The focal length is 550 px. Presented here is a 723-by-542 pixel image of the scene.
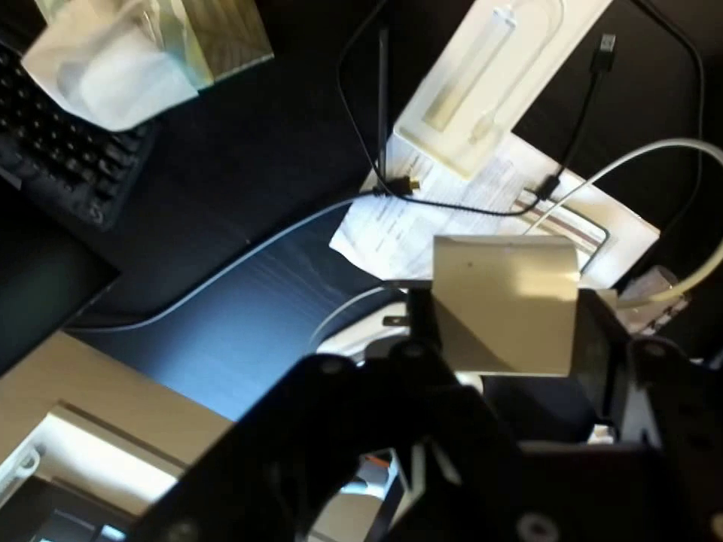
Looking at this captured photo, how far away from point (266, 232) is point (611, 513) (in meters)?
0.590

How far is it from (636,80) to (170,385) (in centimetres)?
70.0

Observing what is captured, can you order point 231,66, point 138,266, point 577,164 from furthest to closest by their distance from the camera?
point 138,266
point 577,164
point 231,66

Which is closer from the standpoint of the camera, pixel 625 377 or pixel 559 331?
pixel 625 377

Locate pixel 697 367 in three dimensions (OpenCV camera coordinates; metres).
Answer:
(0.073, 0.021, 0.116)

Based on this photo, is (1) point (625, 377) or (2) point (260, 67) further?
(2) point (260, 67)

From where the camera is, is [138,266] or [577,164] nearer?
[577,164]

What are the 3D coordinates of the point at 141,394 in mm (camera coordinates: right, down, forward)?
(-319, 181, 834)

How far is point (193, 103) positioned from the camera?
586 millimetres

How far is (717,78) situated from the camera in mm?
461

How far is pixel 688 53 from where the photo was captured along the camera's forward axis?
456 mm

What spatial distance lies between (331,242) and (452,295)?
0.478 metres

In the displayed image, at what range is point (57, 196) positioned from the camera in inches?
24.86

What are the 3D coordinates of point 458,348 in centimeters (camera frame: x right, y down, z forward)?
(2.9, 2.3, 16.1)

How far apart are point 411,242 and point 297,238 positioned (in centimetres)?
13.3

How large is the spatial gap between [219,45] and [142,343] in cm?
47.0

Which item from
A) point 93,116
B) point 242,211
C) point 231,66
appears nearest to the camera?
point 93,116

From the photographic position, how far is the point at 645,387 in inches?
4.17

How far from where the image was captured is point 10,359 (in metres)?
0.478

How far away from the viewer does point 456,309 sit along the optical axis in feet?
0.525

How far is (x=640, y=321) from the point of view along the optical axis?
1.910ft

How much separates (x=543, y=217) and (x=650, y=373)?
462mm

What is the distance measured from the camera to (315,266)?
0.655 metres
